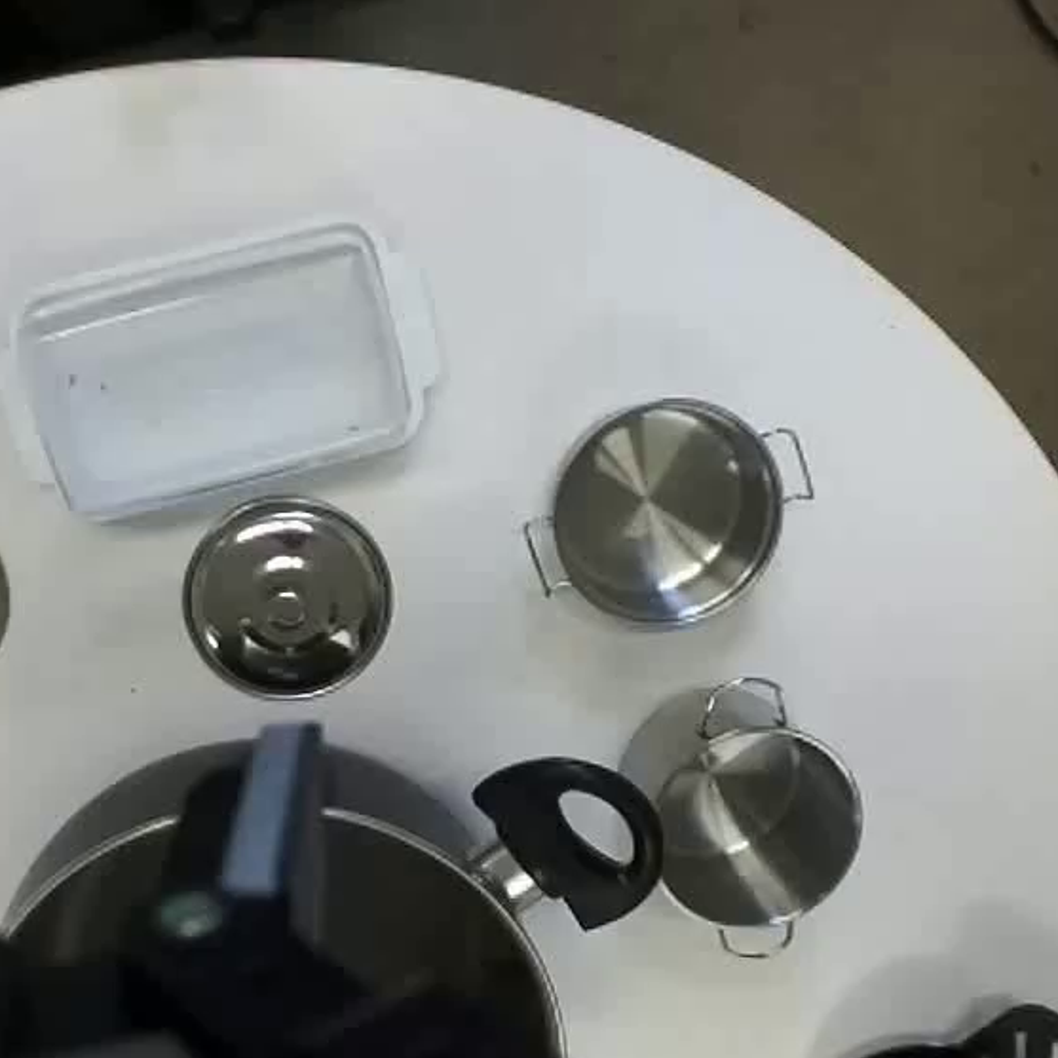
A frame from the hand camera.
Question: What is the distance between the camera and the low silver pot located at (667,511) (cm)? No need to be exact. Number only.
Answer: 60

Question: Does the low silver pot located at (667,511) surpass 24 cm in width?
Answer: No

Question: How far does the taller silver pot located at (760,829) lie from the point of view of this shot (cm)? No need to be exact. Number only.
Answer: 62

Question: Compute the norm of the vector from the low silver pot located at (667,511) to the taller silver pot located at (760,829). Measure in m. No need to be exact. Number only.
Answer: 0.15

